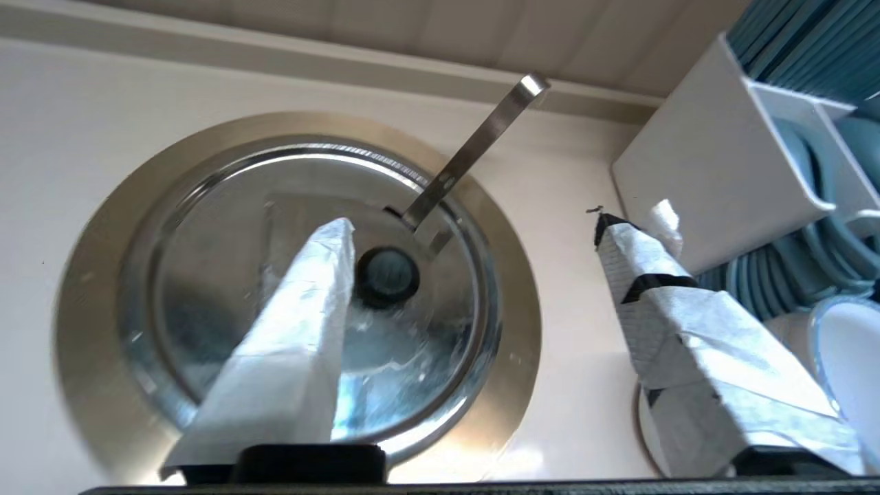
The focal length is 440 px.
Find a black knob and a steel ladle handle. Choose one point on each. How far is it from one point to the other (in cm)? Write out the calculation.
Black knob: at (386, 282), depth ≈ 29.0 cm
Steel ladle handle: at (533, 84), depth ≈ 26.5 cm
Offset in the image plane ≈ 15.1 cm
Depth offset = 29.0 − 26.5 = 2.5 cm
Total distance = √(offset in the image plane² + depth offset²) = √(15.1² + 2.5²) = 15.3 cm
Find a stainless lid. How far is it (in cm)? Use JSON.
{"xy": [215, 212], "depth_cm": 29.9}
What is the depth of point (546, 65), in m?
0.424
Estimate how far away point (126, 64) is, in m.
0.319
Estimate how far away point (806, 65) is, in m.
0.311
